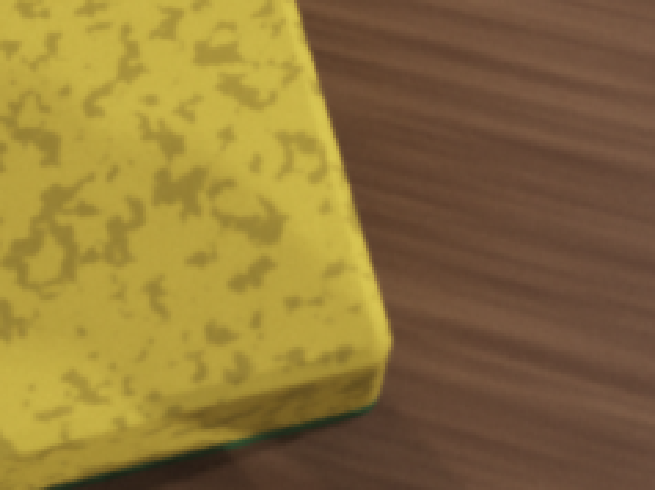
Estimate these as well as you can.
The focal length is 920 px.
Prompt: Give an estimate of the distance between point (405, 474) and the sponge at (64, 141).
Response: ~7.0 cm

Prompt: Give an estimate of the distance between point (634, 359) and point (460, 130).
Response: ~4.8 cm

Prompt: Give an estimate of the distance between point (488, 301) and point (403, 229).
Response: ~1.9 cm

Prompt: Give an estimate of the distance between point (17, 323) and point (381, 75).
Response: ~8.2 cm

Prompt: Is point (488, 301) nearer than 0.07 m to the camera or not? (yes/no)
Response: no

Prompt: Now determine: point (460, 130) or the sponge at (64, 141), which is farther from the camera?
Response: point (460, 130)

